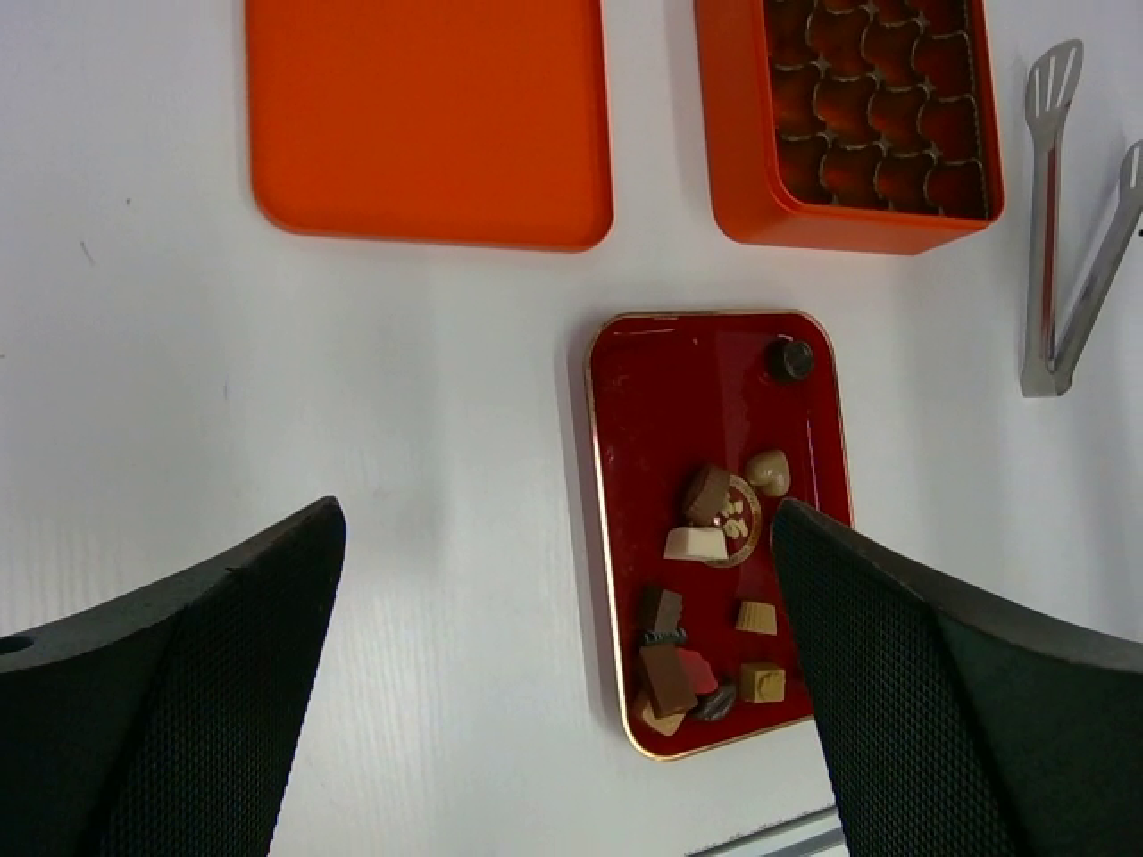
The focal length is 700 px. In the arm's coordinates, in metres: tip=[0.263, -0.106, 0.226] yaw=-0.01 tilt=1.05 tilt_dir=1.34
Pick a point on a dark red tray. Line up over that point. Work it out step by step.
Dark red tray: pixel (684, 397)
Going straight down, the gripper lands at: (404, 521)
Error right in the image ~ 0.156 m
Error up in the image ~ 0.072 m
Image right, in the arm's axes = (cos(yaw), sin(yaw)) = (cos(-0.01), sin(-0.01)) = (1.000, -0.010)
Image up, in the arm's axes = (-sin(yaw), cos(yaw)) = (0.010, 1.000)
Move = error right * image right + error up * image up = 0.156 * (1.000, -0.010) + 0.072 * (0.010, 1.000) = (0.157, 0.070) m
New position = tip + move = (0.263, -0.106) + (0.157, 0.070) = (0.420, -0.036) m
Distance to move = sqrt(0.157**2 + 0.070**2) = 0.172 m
Lined up before the move (within 0.02 m)? 0.172 >= 0.02, so no
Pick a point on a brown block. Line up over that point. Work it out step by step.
Brown block: pixel (661, 668)
Going straight down, the gripper lands at: (404, 521)
Error right in the image ~ 0.132 m
Error up in the image ~ -0.077 m
Image right, in the arm's axes = (cos(yaw), sin(yaw)) = (cos(-0.01), sin(-0.01)) = (1.000, -0.010)
Image up, in the arm's axes = (-sin(yaw), cos(yaw)) = (0.010, 1.000)
Move = error right * image right + error up * image up = 0.132 * (1.000, -0.010) + (-0.077) * (0.010, 1.000) = (0.131, -0.078) m
New position = tip + move = (0.263, -0.106) + (0.131, -0.078) = (0.394, -0.184) m
Distance to move = sqrt(0.131**2 + (-0.078)**2) = 0.152 m
Lined up before the move (within 0.02 m)? 0.152 >= 0.02, so no
